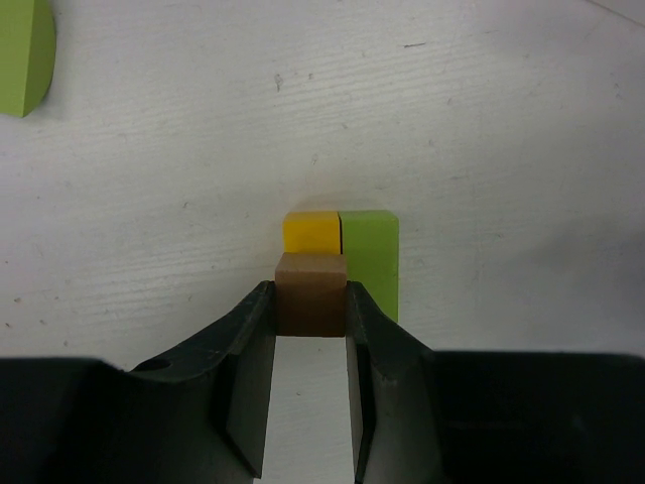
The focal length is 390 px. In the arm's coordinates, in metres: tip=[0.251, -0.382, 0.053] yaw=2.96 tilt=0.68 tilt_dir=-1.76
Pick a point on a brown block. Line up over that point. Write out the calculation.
Brown block: pixel (309, 279)
Spot straight below the gripper: (307, 309)
Error right in the image ≈ 0.002 m
Error up in the image ≈ 0.014 m
Image right, in the arm's axes = (cos(yaw), sin(yaw)) = (cos(2.96), sin(2.96)) = (-0.984, 0.181)
Image up, in the arm's axes = (-sin(yaw), cos(yaw)) = (-0.181, -0.984)
Move = error right * image right + error up * image up = 0.002 * (-0.984, 0.181) + 0.014 * (-0.181, -0.984) = (-0.005, -0.013) m
Goal = tip + move = (0.251, -0.382) + (-0.005, -0.013) = (0.246, -0.395) m
Length of the move = sqrt((-0.005)^2 + (-0.013)^2) = 0.014 m
Lined up before moving (within 0.02 m)? 0.014 < 0.02, so yes
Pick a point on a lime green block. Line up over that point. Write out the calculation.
Lime green block: pixel (27, 35)
Spot straight below the gripper: (307, 309)
Error right in the image ≈ -0.112 m
Error up in the image ≈ 0.106 m
Image right, in the arm's axes = (cos(yaw), sin(yaw)) = (cos(2.96), sin(2.96)) = (-0.984, 0.181)
Image up, in the arm's axes = (-sin(yaw), cos(yaw)) = (-0.181, -0.984)
Move = error right * image right + error up * image up = -0.112 * (-0.984, 0.181) + 0.106 * (-0.181, -0.984) = (0.091, -0.125) m
Goal = tip + move = (0.251, -0.382) + (0.091, -0.125) = (0.342, -0.507) m
Length of the move = sqrt(0.091^2 + (-0.125)^2) = 0.155 m
Lined up before moving (within 0.02 m)? 0.155 >= 0.02, so no
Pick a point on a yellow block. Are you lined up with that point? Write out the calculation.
Yellow block: pixel (309, 232)
Spot straight below the gripper: (307, 309)
Error right in the image ≈ 0.001 m
Error up in the image ≈ 0.028 m
Image right, in the arm's axes = (cos(yaw), sin(yaw)) = (cos(2.96), sin(2.96)) = (-0.984, 0.181)
Image up, in the arm's axes = (-sin(yaw), cos(yaw)) = (-0.181, -0.984)
Move = error right * image right + error up * image up = 0.001 * (-0.984, 0.181) + 0.028 * (-0.181, -0.984) = (-0.006, -0.027) m
Goal = tip + move = (0.251, -0.382) + (-0.006, -0.027) = (0.245, -0.409) m
Length of the move = sqrt((-0.006)^2 + (-0.027)^2) = 0.028 m
Lined up (within 0.02 m)? 0.028 >= 0.02, so no
